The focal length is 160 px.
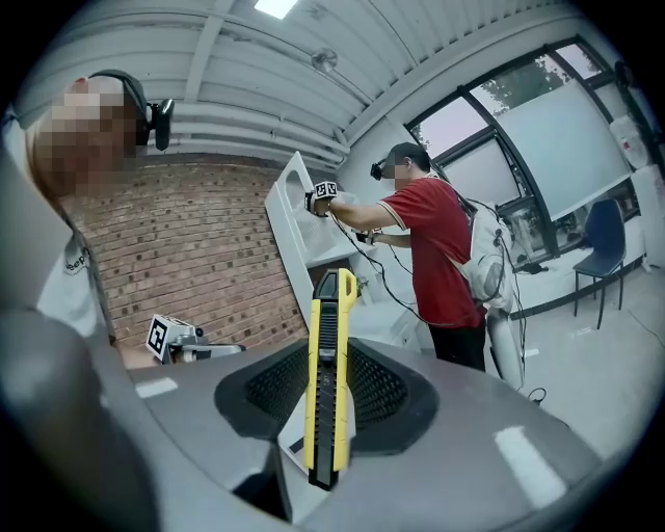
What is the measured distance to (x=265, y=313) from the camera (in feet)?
3.33

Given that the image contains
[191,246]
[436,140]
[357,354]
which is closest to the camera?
[357,354]

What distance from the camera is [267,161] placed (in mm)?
1424

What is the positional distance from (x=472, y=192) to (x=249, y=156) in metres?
2.39

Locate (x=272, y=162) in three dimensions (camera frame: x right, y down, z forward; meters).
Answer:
(-0.650, -1.099, 1.466)

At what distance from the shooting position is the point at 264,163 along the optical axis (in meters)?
1.39

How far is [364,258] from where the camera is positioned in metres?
1.45

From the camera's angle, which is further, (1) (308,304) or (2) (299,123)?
(2) (299,123)

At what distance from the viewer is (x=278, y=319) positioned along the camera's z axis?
1.06 meters

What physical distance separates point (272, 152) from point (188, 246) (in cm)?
121.3

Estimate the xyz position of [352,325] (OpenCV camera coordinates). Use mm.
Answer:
(133, 413, 1007)

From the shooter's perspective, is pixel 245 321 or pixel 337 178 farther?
pixel 337 178

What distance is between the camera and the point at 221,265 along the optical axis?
92.1cm

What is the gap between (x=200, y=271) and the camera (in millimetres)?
819

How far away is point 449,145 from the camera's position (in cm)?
130.7

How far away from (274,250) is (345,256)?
60.6 centimetres

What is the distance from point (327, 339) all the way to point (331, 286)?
4.0 centimetres

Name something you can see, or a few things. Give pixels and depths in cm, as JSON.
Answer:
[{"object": "yellow-and-black utility knife", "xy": [329, 378], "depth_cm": 10.0}]
